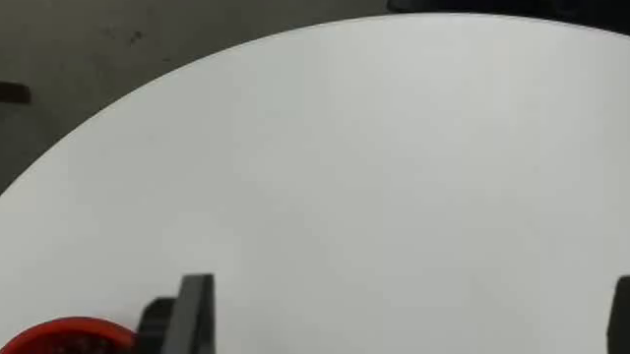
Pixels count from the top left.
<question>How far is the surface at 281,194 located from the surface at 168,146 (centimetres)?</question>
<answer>9.6 cm</answer>
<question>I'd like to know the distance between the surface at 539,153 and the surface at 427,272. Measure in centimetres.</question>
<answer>11.0 cm</answer>
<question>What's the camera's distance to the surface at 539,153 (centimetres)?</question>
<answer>49.7 cm</answer>
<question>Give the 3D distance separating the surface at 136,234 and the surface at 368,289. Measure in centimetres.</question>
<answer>18.5 cm</answer>
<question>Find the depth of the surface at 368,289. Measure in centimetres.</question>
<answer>51.8 cm</answer>
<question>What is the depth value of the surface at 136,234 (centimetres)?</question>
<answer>55.5 cm</answer>
